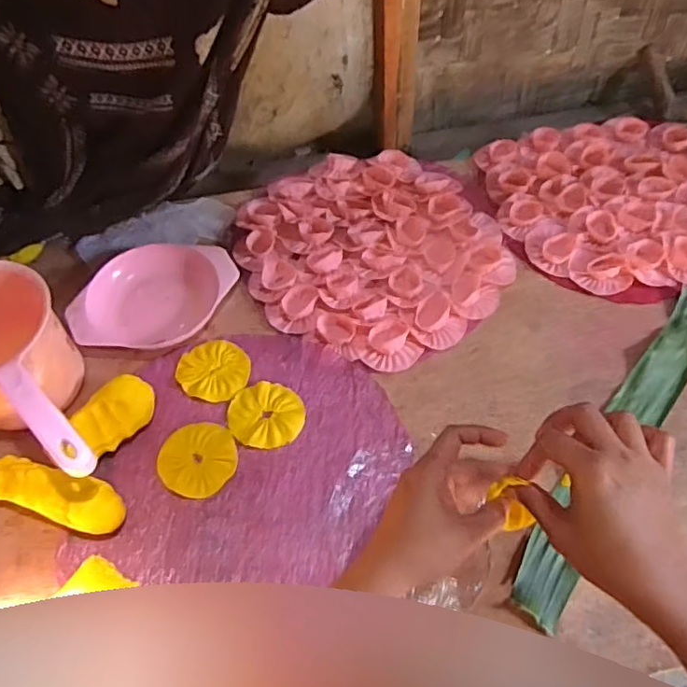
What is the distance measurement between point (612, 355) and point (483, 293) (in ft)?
0.520

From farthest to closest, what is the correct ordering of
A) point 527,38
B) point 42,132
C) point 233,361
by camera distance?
point 527,38
point 42,132
point 233,361

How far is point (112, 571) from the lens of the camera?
1.691 feet

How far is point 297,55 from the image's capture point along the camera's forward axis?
813 millimetres

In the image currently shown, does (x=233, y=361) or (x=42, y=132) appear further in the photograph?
(x=42, y=132)

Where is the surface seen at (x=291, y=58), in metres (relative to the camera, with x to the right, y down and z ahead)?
(-0.069, -0.389, 0.814)

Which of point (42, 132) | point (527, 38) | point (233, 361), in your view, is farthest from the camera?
point (527, 38)

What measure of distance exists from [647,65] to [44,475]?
1.048 meters

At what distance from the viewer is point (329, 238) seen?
2.406ft

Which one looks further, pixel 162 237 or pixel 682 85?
pixel 682 85

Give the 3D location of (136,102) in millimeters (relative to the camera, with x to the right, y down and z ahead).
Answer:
(-240, -280, 699)

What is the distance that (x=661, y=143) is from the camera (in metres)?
0.798

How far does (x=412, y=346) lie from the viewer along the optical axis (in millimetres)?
649

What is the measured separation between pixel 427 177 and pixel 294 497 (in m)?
0.456

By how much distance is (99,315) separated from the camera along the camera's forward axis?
67.6 cm

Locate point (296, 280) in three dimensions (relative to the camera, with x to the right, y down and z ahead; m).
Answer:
(-0.055, -0.074, 0.700)

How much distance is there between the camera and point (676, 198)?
2.455ft

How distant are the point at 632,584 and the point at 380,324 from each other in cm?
38.3

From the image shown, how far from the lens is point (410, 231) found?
2.413 feet

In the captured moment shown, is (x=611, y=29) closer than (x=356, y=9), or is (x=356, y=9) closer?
(x=356, y=9)

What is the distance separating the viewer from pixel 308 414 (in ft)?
2.014

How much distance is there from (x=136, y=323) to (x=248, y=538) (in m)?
0.290

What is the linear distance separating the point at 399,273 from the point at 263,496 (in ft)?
1.002
